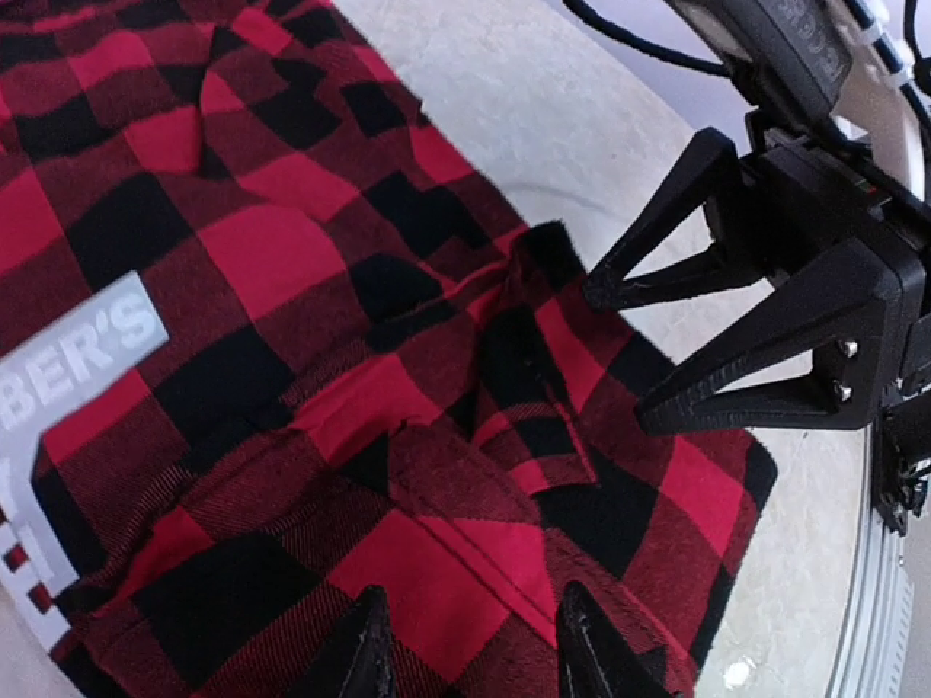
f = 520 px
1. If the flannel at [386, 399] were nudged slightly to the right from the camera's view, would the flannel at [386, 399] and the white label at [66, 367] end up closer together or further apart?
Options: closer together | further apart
further apart
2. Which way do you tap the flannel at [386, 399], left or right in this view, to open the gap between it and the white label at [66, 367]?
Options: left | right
right
